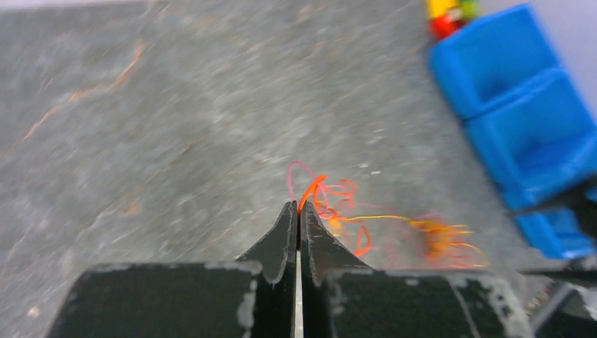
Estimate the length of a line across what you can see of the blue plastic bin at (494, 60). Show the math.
True size: about 15.4 cm
Edges: (472, 22), (513, 98)
Size in the image = sqrt((513 - 472)^2 + (98 - 22)^2) = 86 px
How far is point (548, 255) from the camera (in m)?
0.575
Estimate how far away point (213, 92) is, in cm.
42.0
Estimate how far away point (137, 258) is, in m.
0.338
